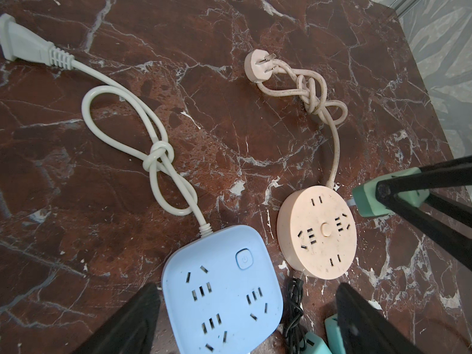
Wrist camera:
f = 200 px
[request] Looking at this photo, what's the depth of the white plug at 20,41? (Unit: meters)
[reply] 0.166 meters
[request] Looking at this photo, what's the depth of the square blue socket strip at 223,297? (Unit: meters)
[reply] 0.175 meters
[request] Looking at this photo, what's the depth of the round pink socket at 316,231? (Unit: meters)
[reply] 0.234 meters
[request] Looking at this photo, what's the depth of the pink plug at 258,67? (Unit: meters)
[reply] 0.258 meters
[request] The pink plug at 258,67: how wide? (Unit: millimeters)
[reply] 33 millimeters
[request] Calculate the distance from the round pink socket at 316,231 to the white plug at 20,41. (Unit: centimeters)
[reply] 31.9 centimeters
